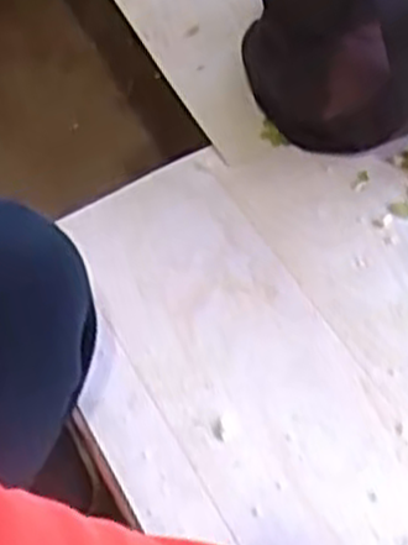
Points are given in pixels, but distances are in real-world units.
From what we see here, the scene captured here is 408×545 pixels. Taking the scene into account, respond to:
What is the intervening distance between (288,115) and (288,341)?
0.177 metres

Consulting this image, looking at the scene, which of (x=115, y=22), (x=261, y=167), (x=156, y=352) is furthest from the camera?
(x=115, y=22)

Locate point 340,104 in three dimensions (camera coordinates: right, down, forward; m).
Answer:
(0.098, -0.120, 0.664)

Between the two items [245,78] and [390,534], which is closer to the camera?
[390,534]

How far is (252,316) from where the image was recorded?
24.89 inches

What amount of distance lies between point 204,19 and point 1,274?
42.3 cm

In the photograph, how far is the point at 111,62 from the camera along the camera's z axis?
1.221m

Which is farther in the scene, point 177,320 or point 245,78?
point 245,78

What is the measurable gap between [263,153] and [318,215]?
8.3cm

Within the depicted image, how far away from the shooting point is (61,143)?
1.173m

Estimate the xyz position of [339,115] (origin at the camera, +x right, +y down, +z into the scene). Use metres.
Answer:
(0.099, -0.114, 0.675)

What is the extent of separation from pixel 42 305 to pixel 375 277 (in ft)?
0.891

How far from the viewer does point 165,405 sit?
597mm

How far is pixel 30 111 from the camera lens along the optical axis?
1.199 m

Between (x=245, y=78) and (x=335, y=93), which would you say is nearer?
(x=335, y=93)

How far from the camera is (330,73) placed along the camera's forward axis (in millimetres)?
634

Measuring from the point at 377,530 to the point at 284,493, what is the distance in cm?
5.5

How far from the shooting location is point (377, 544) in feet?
1.839

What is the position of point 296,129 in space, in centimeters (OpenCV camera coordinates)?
(7.0, -10.9, 70.6)

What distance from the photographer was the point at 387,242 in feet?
2.198

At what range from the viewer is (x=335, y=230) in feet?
2.198

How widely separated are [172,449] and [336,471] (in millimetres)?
98

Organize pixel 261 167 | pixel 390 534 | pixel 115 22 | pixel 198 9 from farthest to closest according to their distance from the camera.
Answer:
pixel 115 22 > pixel 198 9 > pixel 261 167 > pixel 390 534
